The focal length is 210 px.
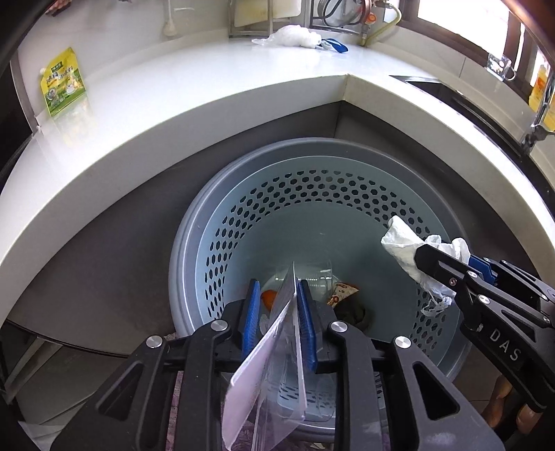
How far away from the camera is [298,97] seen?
0.168 m

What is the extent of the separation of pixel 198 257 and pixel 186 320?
0.178 feet

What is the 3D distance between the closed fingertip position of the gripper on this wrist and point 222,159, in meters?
0.120

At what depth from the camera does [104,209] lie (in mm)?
113

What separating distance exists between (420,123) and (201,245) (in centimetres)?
23.5

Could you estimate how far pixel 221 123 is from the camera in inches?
5.51

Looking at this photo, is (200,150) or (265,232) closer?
(200,150)

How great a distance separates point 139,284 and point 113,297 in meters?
0.034

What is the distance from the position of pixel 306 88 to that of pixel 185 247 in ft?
0.567

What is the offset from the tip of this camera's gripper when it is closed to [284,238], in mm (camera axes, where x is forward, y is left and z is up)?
(179, -10, 26)

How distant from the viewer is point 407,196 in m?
0.206

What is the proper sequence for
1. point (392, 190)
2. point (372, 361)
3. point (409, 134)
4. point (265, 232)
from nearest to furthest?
point (372, 361) < point (409, 134) < point (392, 190) < point (265, 232)

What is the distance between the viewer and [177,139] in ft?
0.406

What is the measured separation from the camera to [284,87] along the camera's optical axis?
150mm

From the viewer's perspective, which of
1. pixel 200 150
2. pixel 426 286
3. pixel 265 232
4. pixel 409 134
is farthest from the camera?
pixel 265 232

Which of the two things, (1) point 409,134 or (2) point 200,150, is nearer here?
(2) point 200,150

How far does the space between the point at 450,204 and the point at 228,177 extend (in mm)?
237

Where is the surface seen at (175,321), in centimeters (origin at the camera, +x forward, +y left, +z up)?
(11.1, 6.3, -5.5)

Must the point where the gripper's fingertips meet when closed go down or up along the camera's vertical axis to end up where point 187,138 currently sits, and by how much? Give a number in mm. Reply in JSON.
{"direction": "up", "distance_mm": 100}

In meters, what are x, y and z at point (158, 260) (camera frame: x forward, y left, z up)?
(0.189, 0.120, -0.028)

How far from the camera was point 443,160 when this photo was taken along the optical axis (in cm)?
15.8

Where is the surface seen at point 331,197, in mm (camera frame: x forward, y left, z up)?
(266, -69, 44)

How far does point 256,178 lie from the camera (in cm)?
20.5

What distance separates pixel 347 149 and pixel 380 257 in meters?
0.163

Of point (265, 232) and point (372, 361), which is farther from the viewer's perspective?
point (265, 232)

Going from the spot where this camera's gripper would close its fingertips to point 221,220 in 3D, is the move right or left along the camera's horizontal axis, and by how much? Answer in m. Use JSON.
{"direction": "left", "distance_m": 0.051}

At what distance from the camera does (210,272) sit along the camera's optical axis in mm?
179
